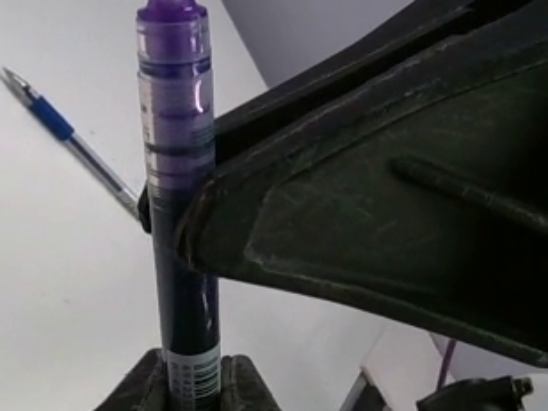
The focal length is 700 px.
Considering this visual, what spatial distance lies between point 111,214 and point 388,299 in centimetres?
33.9

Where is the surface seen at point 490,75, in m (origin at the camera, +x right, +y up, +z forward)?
(0.032, 0.019, 0.107)

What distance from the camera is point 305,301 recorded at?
59.8 centimetres

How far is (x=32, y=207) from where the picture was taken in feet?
1.238

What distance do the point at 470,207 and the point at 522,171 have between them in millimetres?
11

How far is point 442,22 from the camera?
0.122 m

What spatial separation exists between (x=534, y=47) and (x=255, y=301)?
437 mm

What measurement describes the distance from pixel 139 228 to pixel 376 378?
30.2 centimetres

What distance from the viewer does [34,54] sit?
439mm

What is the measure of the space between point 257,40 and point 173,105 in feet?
2.362

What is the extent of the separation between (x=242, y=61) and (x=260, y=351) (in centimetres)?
32.0

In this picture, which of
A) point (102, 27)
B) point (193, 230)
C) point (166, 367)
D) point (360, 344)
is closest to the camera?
point (193, 230)

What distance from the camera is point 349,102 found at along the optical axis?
0.106 metres

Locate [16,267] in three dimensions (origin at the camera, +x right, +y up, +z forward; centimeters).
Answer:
(-13.2, -3.2, 34.9)

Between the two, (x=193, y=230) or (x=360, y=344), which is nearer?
(x=193, y=230)

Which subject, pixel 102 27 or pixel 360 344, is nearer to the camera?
pixel 102 27

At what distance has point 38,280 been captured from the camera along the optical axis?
1.171ft

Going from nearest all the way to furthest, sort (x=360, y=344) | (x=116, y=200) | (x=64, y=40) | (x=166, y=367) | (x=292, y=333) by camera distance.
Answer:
(x=166, y=367)
(x=116, y=200)
(x=64, y=40)
(x=292, y=333)
(x=360, y=344)

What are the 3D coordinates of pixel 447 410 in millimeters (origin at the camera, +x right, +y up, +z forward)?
(118, -139, 469)

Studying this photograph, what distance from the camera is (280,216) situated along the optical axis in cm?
10.2

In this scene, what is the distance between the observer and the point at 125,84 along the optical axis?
1.677 feet

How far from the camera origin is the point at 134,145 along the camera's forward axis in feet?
1.593

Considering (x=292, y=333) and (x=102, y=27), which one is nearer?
(x=102, y=27)
